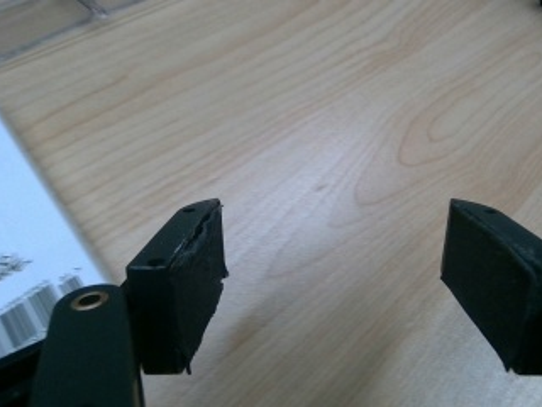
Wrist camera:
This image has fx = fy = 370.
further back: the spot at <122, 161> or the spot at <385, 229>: The spot at <122, 161>
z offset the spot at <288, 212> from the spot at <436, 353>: 0.030 m
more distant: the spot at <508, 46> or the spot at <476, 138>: The spot at <508, 46>
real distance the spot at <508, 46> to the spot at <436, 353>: 0.184 m
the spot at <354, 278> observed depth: 0.127 m
